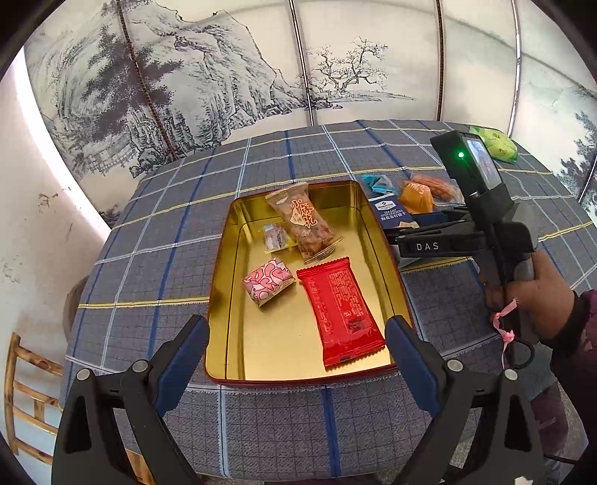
Input: So how far is the spot at (362,146) from the spot at (216,301)? Use cm. Format: JSON
Output: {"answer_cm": 43.6}
Input: So how far is the spot at (458,198) from the spot at (185,282)? Use cm. Format: JSON
Output: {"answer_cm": 43.4}
Input: So how far is the spot at (211,118) from the spot at (189,306)? Use cm. Format: JSON
Output: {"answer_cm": 62.4}
Input: What's the distance from my viewpoint to the spot at (362,146)? Use cm. Format: JSON
Output: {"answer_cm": 45.6}
Input: Can you tell how far the spot at (185,282) is from the camera? Use cm. Format: JSON
Output: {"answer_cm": 28.5}
